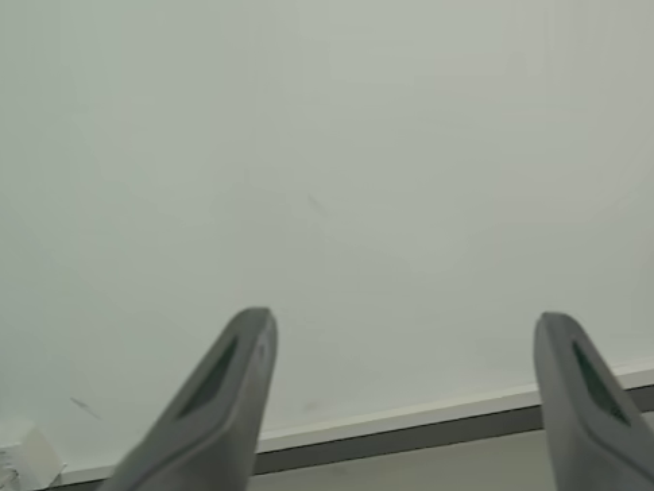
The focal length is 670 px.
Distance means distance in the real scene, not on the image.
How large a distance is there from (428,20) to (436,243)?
232mm

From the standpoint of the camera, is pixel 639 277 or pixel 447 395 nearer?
pixel 639 277

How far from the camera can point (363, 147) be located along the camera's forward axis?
27.53 inches

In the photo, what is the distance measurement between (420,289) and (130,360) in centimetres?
41.8

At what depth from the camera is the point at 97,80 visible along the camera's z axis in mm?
747

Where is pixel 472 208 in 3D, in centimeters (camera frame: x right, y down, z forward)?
(15.4, -4.0, 69.7)

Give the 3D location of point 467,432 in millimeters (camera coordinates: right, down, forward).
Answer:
(178, 241, 824)

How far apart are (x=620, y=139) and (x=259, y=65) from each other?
367 millimetres

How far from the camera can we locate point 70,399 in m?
0.985

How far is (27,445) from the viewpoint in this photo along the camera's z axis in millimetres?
1008

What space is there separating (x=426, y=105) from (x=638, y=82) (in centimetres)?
20.3

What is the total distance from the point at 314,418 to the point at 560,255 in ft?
1.313

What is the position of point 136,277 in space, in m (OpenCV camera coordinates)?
(-0.234, 0.040, 0.853)

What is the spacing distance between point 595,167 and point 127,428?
737 millimetres

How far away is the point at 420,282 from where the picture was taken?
2.470ft

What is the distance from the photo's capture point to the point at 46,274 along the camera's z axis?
0.888 meters

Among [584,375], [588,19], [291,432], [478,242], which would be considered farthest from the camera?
[291,432]

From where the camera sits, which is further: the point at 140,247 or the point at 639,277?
the point at 140,247

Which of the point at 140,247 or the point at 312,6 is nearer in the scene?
the point at 312,6

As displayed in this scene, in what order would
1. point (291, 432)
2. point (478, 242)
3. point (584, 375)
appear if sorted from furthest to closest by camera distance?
1. point (291, 432)
2. point (478, 242)
3. point (584, 375)

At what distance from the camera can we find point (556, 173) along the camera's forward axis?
655mm

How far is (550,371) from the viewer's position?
9.4 cm

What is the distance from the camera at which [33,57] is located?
755mm
